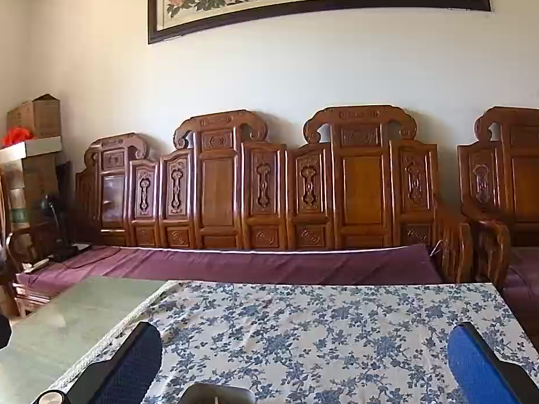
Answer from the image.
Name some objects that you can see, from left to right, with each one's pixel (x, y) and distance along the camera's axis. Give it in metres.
wooden armchair: [26, 246], 1.536 m
cardboard box: [41, 115], 1.744 m
wooden sofa: [361, 178], 1.581 m

